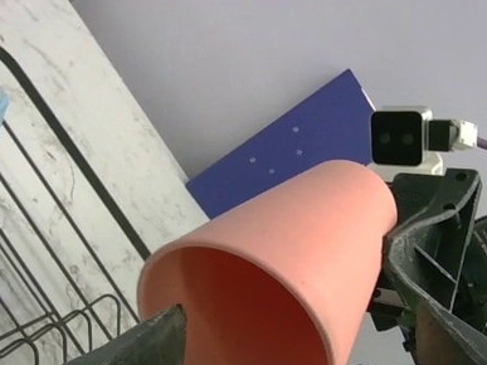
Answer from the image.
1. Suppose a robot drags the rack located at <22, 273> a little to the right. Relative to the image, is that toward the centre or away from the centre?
toward the centre
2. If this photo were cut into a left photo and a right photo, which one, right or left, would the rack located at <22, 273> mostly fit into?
left
